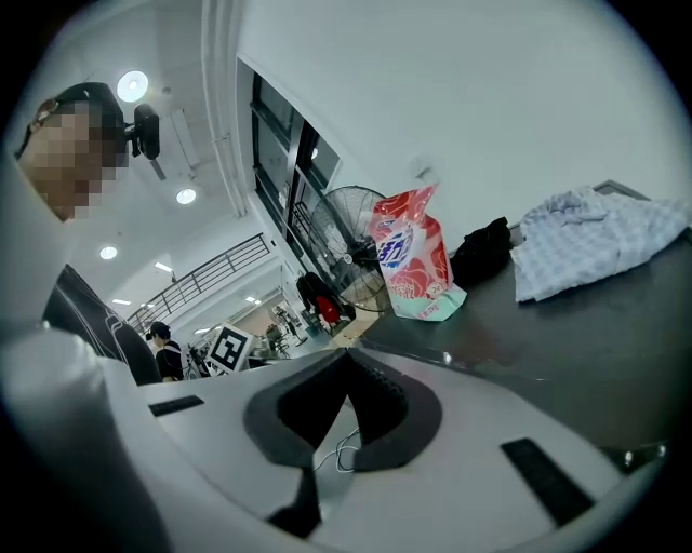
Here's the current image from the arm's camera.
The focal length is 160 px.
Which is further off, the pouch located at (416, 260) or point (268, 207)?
point (268, 207)

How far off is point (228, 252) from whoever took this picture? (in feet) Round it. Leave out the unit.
15

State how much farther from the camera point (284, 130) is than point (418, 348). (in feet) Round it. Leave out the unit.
6

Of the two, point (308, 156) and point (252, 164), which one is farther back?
point (252, 164)

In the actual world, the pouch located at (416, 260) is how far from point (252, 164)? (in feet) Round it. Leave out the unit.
17

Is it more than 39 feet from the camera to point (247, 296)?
no

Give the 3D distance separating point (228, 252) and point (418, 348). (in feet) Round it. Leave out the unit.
20

